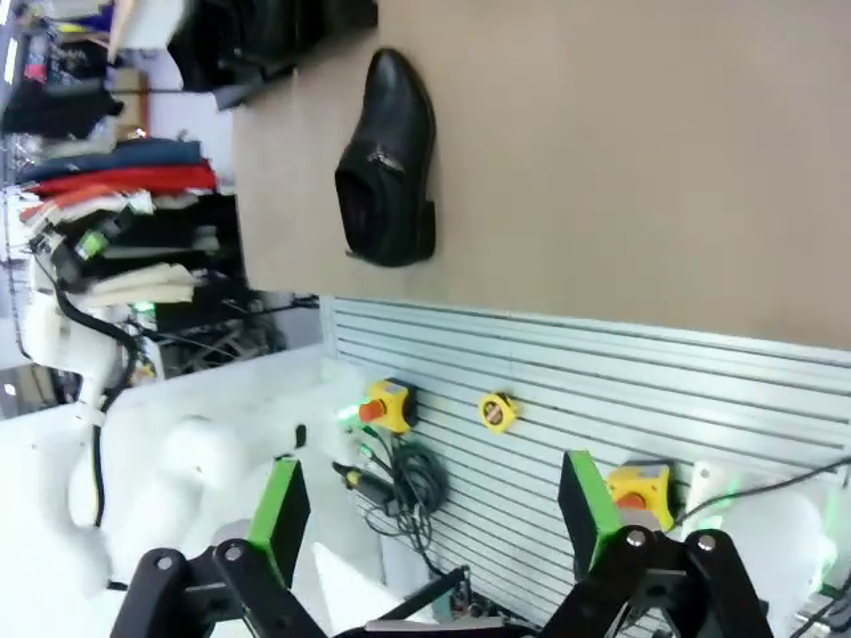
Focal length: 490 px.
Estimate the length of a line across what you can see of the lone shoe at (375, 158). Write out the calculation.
Physical span ~ 10.4 cm
Endpoints: (341, 158), (431, 158)
Span in the image = 431 - 341 = 90 px
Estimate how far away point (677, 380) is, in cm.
52.1
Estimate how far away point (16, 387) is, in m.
4.01
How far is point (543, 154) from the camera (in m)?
0.45
